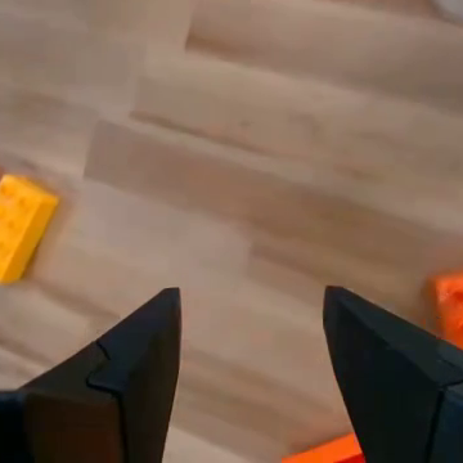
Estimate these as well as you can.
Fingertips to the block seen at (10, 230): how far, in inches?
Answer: 8.3
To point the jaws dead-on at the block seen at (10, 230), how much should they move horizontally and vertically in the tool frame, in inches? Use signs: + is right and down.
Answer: -5.6, 1.4
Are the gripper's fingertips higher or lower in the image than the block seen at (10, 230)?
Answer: lower
